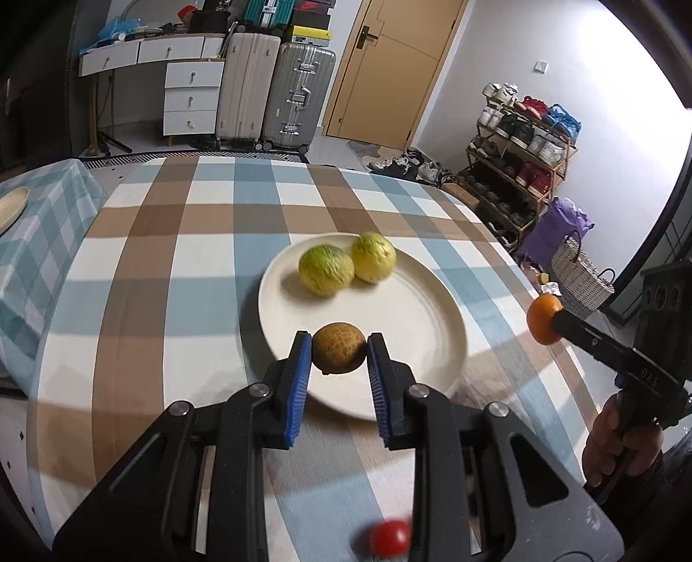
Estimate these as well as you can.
Q: Estimate depth: the spot at <162, 445>. [meters]
A: 0.053
Q: Can you tell how far the spot at <277, 343> is from the camera? [meters]
A: 0.193
Q: So how far away from us is the spot at <464, 278> in this picture? [meters]
A: 0.353
Q: does the spot at <168, 327> sit further than 0.3m away from the lens
Yes or no?
A: No.
